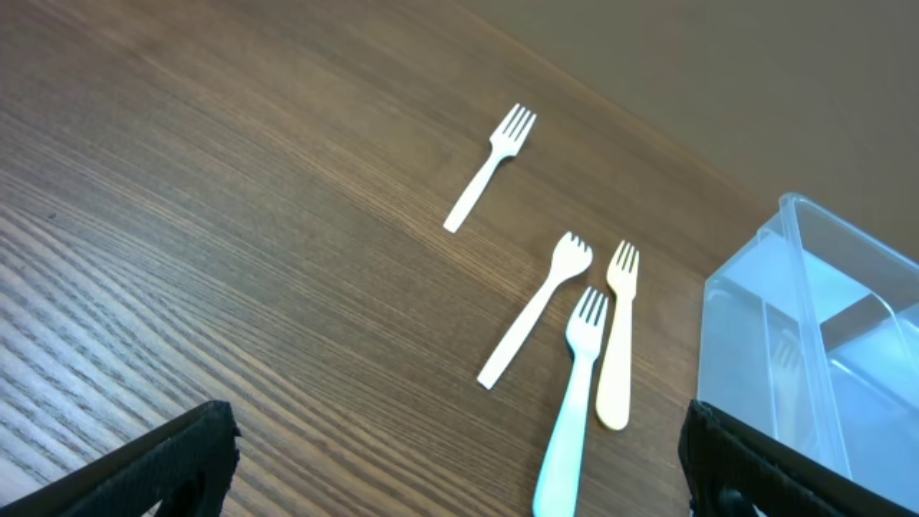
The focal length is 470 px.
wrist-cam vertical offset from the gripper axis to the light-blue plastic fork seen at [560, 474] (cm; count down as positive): 12.9
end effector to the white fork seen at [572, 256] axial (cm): 23.2
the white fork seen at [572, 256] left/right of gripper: right
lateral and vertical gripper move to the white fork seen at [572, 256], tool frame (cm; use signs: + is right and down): 8.1, 7.3
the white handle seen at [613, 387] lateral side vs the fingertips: right
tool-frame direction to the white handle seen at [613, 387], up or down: down
